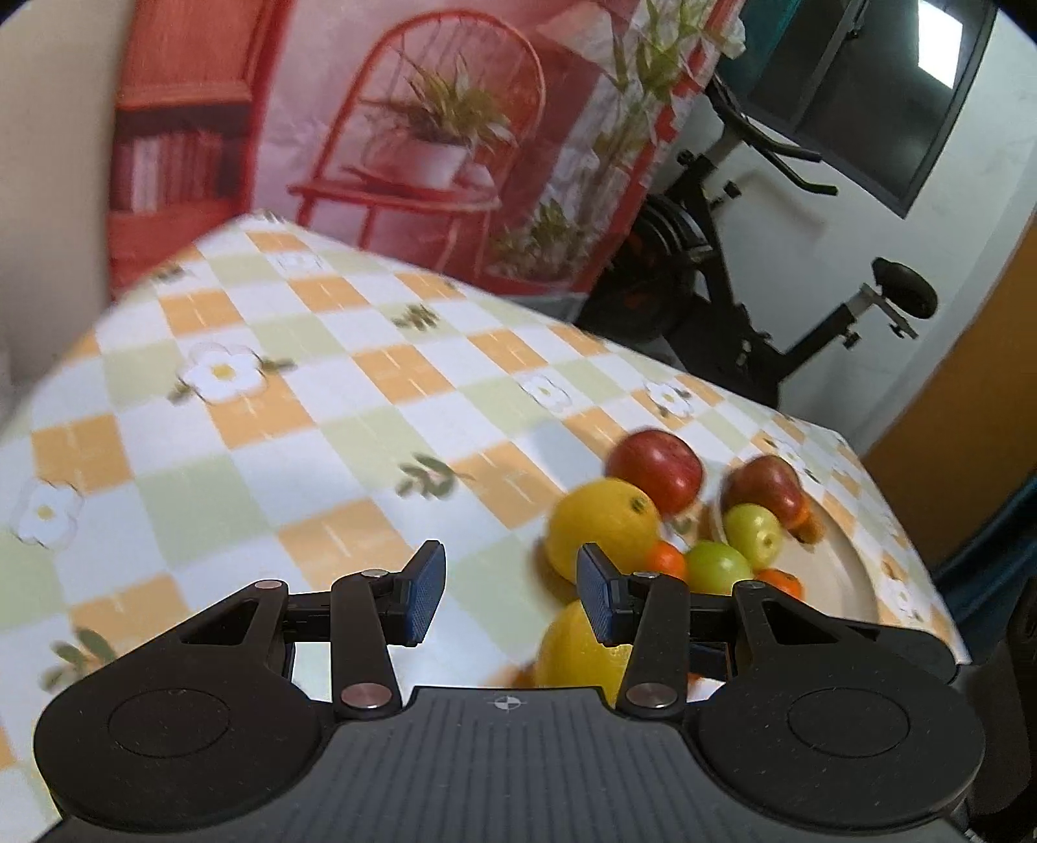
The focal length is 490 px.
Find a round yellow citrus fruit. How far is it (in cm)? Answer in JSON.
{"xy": [610, 513], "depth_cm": 22.0}
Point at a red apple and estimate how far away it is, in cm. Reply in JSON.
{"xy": [653, 460], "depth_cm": 27.1}
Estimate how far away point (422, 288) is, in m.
0.430
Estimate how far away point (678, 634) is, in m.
0.077
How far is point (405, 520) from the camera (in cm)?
24.1
